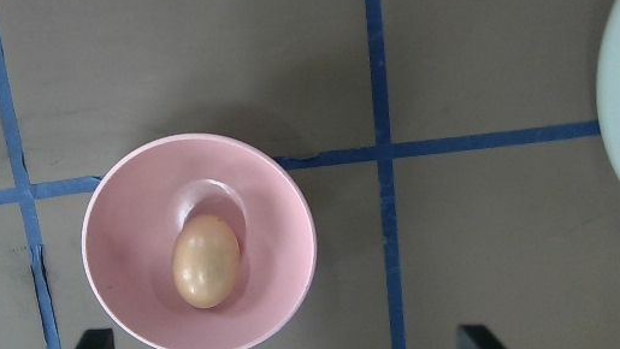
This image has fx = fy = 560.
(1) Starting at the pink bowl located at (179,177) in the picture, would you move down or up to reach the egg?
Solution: down
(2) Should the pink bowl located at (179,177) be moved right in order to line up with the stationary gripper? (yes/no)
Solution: Yes.
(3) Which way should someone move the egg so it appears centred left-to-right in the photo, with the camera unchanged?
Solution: right
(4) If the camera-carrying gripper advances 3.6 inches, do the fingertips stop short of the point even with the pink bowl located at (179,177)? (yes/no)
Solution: Yes.
